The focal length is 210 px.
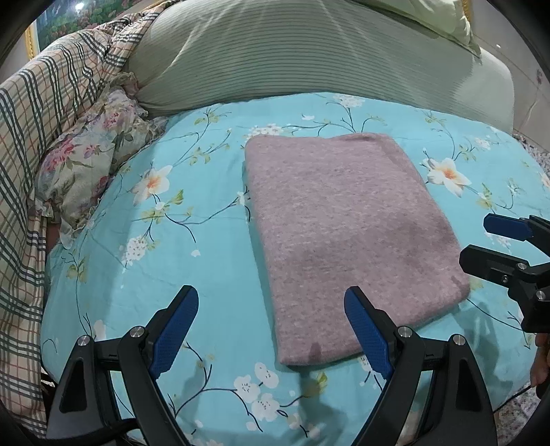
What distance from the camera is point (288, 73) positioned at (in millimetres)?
398

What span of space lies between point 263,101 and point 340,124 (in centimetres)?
20.5

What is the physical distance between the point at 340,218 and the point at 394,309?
0.110 metres

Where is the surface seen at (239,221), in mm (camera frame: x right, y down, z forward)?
(-44, -12, 289)

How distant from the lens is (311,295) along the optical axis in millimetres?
179

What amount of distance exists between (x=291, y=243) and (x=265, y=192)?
0.081m

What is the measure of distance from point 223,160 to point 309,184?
7.78 inches

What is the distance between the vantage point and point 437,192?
0.897ft

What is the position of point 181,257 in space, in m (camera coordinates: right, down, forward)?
(-0.119, 0.036, 0.263)

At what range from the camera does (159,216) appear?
1.030 ft

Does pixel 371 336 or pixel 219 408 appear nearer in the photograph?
pixel 371 336

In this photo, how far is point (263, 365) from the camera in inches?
6.81

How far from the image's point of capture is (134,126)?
42.5 cm

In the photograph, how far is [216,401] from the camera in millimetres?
150

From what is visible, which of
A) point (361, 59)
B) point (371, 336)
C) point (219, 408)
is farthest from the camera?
point (361, 59)

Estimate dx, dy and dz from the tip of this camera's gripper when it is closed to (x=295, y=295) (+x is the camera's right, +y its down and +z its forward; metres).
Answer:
(0.022, 0.023, 0.050)

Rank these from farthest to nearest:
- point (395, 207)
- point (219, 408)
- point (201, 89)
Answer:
point (201, 89) > point (395, 207) > point (219, 408)

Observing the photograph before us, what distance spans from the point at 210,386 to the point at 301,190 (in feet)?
0.777

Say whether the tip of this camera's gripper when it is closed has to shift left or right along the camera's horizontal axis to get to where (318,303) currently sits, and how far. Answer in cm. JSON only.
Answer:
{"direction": "right", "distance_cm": 4.1}

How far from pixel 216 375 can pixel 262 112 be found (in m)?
0.494

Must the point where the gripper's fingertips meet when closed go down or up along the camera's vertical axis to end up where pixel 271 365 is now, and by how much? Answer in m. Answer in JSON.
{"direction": "down", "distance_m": 0.094}

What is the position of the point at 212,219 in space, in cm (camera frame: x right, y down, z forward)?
(-8.4, -1.6, 29.6)

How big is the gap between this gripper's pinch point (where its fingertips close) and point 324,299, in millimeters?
71

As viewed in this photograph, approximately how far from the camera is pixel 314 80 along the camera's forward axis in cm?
40.5

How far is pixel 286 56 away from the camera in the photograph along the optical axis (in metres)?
0.361

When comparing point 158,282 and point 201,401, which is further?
point 158,282

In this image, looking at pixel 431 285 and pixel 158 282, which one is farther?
pixel 158 282
